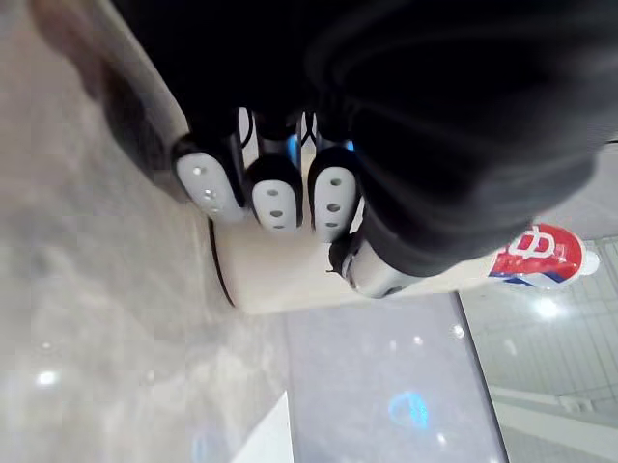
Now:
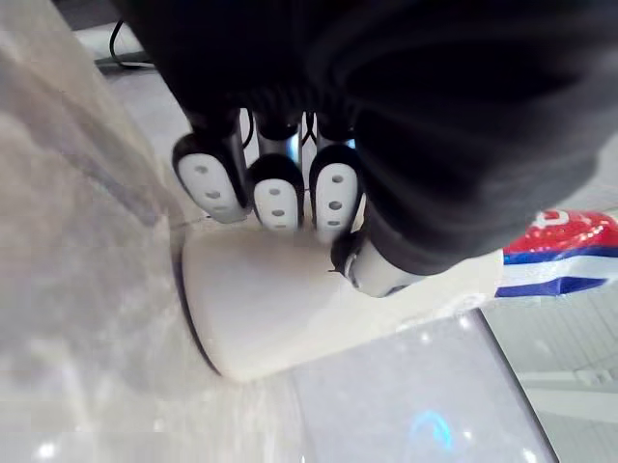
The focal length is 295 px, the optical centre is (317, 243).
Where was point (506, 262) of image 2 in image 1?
hidden
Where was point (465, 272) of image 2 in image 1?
hidden
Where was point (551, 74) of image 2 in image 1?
on the gripper
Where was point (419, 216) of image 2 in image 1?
on the gripper
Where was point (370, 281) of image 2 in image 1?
on the gripper
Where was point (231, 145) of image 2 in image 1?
on the gripper
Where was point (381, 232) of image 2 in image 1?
on the gripper
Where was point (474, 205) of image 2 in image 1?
on the gripper
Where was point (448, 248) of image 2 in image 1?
on the gripper
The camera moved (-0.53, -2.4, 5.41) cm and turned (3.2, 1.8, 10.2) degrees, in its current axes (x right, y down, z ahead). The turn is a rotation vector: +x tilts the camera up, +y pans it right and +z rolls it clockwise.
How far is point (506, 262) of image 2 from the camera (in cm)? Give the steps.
Same point in image 1: hidden, so can't triangulate
Estimated depth ≈ 14.2 cm
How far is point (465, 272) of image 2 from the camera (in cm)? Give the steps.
Same point in image 1: hidden, so can't triangulate
Estimated depth ≈ 13.8 cm
